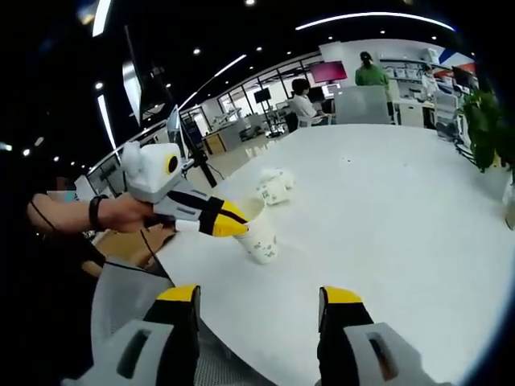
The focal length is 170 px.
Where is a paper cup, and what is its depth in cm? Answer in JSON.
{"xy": [258, 241], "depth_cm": 26.5}
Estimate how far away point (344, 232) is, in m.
0.29
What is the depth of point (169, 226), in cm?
20.4
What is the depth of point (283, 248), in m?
0.32
